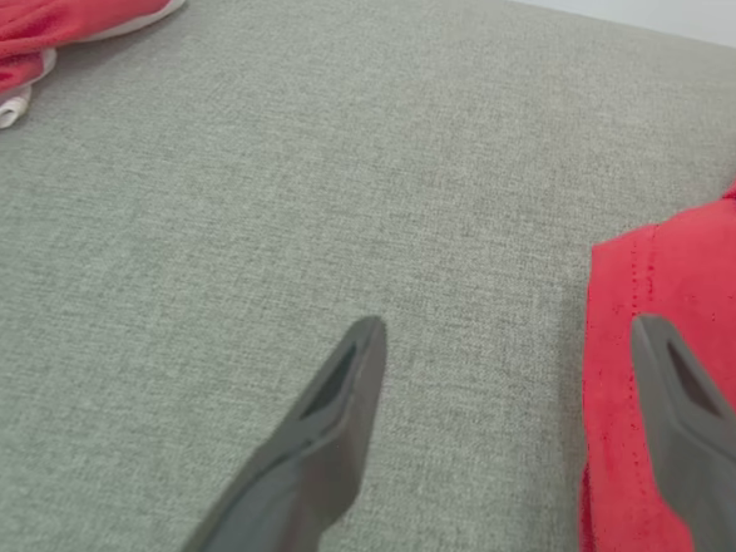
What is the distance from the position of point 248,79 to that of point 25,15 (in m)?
0.084

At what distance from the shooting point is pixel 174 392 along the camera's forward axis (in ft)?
0.572

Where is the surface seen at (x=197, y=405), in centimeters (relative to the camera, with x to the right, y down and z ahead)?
(-4.4, 3.5, 17.1)

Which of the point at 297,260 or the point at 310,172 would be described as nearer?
the point at 297,260

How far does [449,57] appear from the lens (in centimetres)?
30.8

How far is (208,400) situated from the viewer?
172 mm

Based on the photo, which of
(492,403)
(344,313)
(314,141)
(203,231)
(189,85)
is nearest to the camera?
(492,403)

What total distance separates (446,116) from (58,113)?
0.152m

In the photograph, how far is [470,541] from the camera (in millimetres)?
143

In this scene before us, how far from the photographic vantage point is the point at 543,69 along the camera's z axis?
0.303 metres

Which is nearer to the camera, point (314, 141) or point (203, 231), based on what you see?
point (203, 231)

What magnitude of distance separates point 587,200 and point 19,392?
18.8cm

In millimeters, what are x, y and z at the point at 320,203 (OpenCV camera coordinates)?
(-15, -25, 222)

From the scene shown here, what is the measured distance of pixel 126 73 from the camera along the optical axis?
11.43 inches

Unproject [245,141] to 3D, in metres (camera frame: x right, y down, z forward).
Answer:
(-0.045, -0.051, 0.249)

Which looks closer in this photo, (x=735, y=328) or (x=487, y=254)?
(x=735, y=328)

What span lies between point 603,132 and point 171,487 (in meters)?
0.214

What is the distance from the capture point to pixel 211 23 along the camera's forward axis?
32.9 centimetres

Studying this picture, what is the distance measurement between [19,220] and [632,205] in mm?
212

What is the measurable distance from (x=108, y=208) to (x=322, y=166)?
0.238ft

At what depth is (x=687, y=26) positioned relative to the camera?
1.766 ft

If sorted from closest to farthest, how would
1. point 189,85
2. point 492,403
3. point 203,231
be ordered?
point 492,403
point 203,231
point 189,85

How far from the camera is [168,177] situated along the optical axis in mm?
234
